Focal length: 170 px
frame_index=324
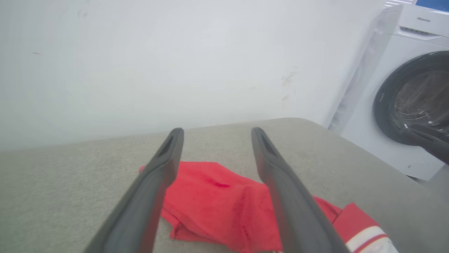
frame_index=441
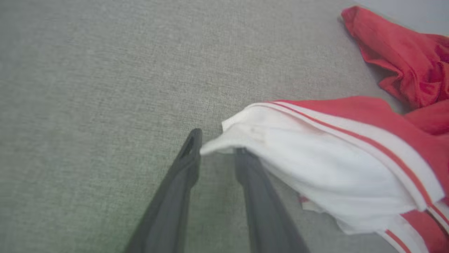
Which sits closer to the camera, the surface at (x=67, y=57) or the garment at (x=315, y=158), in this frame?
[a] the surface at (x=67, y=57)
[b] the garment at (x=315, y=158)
b
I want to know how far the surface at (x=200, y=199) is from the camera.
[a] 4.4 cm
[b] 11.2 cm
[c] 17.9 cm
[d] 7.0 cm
b
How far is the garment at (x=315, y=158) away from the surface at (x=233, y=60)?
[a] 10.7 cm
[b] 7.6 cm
a
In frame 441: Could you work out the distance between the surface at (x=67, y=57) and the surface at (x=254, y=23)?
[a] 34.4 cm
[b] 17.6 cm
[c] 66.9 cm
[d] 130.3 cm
b
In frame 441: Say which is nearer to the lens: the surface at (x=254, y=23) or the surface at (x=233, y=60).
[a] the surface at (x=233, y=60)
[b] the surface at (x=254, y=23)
a
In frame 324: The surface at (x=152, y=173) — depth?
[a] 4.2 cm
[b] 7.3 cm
b
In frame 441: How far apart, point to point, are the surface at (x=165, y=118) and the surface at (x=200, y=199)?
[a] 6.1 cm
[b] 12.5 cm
a
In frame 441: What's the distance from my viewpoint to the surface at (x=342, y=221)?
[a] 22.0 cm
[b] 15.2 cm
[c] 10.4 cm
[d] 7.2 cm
c
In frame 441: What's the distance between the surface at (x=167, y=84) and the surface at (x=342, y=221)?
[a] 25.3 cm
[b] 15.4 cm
b
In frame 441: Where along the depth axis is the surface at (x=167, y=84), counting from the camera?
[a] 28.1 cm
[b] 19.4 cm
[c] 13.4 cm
c
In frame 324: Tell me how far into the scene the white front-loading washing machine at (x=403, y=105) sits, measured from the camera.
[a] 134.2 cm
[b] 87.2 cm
b
